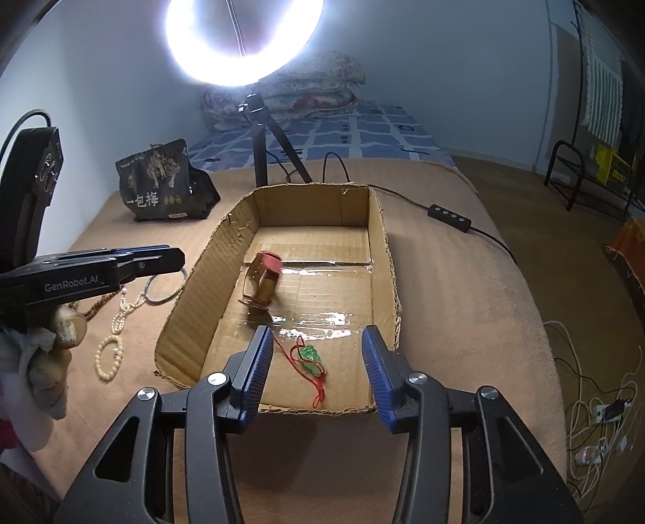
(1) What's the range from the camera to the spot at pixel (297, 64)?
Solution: That's 76.7 cm.
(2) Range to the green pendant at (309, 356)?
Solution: Somewhere near 20.2 cm.
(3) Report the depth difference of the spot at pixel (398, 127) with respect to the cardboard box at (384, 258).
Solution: 58.2 cm behind.
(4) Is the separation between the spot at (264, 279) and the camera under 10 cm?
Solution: nope
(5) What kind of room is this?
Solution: It looks like a bedroom, with a patterned bed against the far wall.
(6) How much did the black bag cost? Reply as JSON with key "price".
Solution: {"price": "can't tell from the photo"}
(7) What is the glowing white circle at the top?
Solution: A ring light
